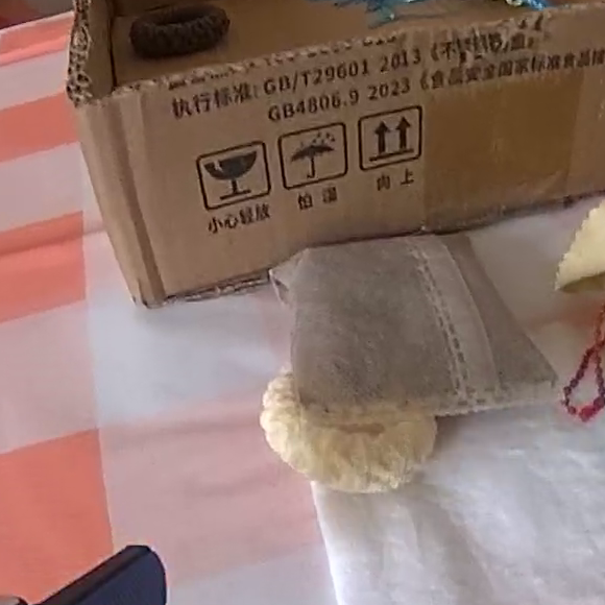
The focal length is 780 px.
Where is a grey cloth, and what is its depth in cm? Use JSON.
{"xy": [401, 325], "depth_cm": 20.4}
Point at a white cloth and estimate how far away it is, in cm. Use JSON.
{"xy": [545, 528], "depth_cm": 18.4}
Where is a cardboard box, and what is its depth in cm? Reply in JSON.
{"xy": [319, 123], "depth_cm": 21.4}
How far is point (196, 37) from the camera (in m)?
0.330
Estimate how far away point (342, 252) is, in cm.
23.4
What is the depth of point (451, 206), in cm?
25.6
